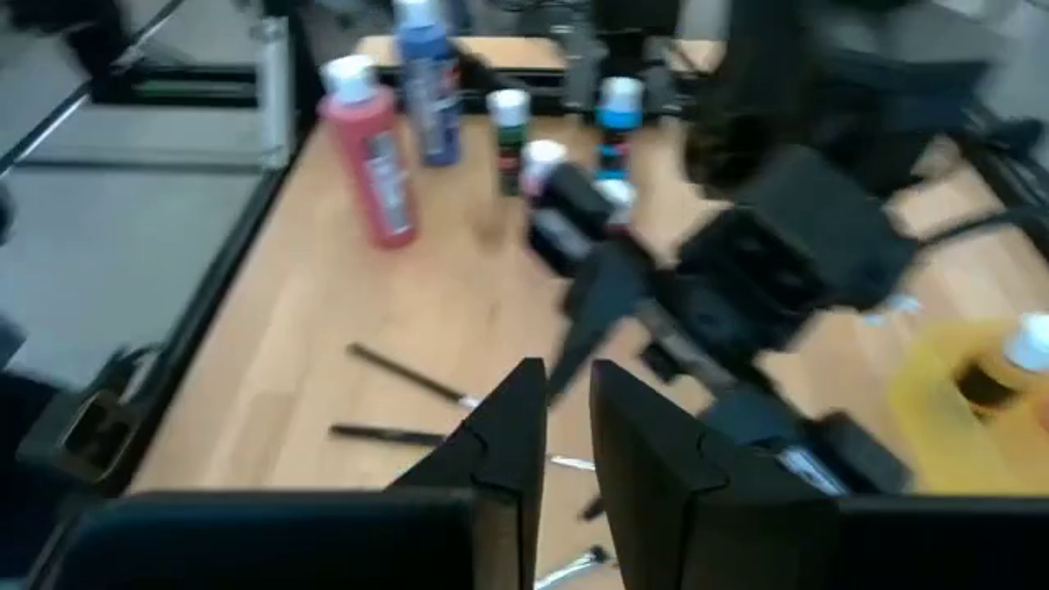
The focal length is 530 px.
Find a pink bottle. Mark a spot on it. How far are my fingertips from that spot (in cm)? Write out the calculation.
Where the fingertips would meet: at (573, 381), depth ≈ 10.9 cm
Pink bottle: at (358, 107), depth ≈ 38.6 cm
Forward = object depth - fingertip depth = 38.6 - 10.9 = 27.7 cm
Right of the fingertips ≈ -13.0 cm
Down from the fingertips ≈ -15.2 cm
Total distance = sqrt(forward^2 + right^2 + down^2) = sqrt(27.7^2 + (-13.0)^2 + (-15.2)^2) = 34.2 cm
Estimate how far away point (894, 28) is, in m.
0.192
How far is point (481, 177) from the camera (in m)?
0.548
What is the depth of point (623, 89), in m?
0.472
